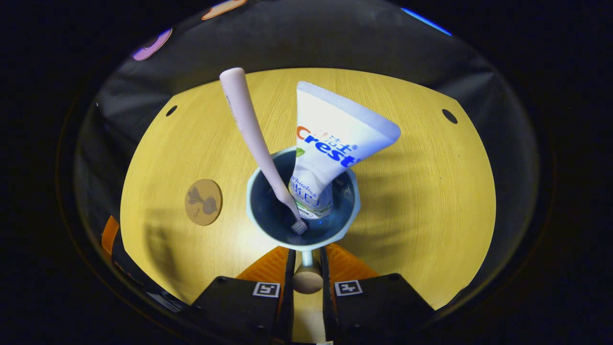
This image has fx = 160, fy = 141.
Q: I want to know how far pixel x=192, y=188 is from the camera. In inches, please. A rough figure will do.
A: I'd say 8 in.
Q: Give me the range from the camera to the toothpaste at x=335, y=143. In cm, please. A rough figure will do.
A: Estimated at 6 cm.
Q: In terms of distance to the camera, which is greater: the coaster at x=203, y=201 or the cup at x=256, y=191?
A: It would be the coaster.
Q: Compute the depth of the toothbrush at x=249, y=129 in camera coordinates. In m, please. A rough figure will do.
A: Around 0.08 m.
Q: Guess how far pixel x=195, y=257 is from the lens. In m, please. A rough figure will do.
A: That's 0.17 m.
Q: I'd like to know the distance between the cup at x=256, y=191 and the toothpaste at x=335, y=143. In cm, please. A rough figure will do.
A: It comes to 7 cm.
